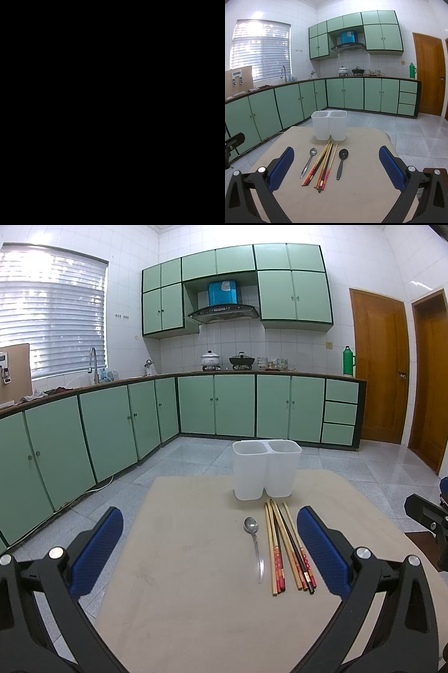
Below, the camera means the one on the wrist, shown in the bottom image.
**The metal spoon at 254,544: more than 3 ft from the lens or not? True or false?**
false

**farther from camera: the white two-compartment holder at 266,469 or the beige table at 195,597?**
The white two-compartment holder, I'd say.

**What's the depth to the spot at 160,405? Roughly is fine.**
About 7 ft from the camera.

**If I'm looking through this camera, how far away is the spot at 201,433? Roughly is fine.**
It's about 8 ft away.

**Depth of the spot at 96,402 from the viewer? Roughly is fine.**
Its depth is about 4 ft.

**What distance separates the beige table at 195,597 from the white two-compartment holder at 266,469? Roughly is fine.**
Roughly 1 ft in a straight line.

**Checking: how far is the spot at 84,515 from my camera right now? Roughly is fine.**
About 4 ft from the camera.

